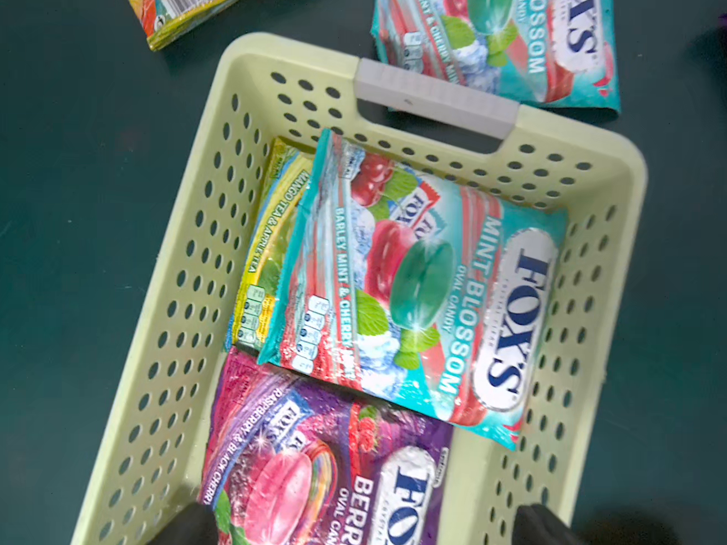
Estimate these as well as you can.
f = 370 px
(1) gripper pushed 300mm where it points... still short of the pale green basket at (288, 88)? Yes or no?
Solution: No.
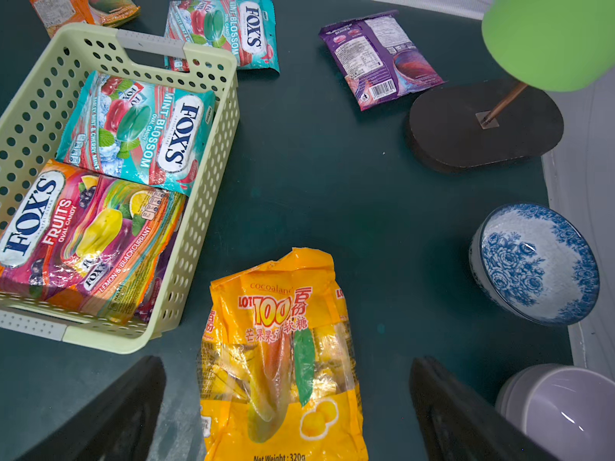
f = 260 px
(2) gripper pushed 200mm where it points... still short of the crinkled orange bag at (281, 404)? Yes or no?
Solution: No.
